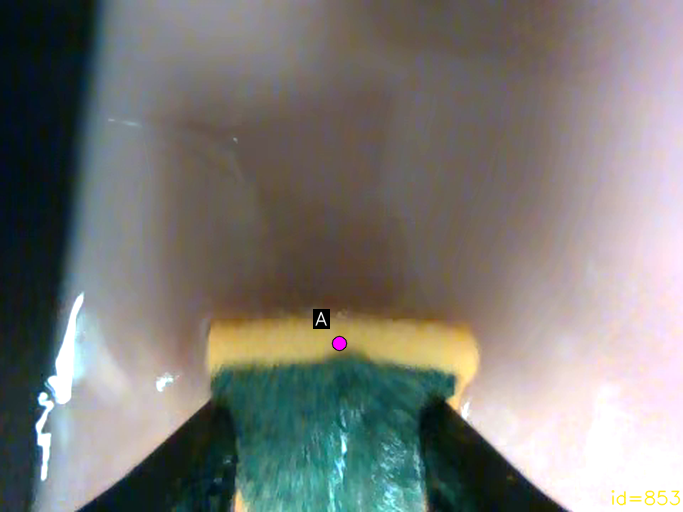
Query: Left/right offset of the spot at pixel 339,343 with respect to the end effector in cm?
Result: right by 0.3 cm
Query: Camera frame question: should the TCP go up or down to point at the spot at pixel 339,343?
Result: up
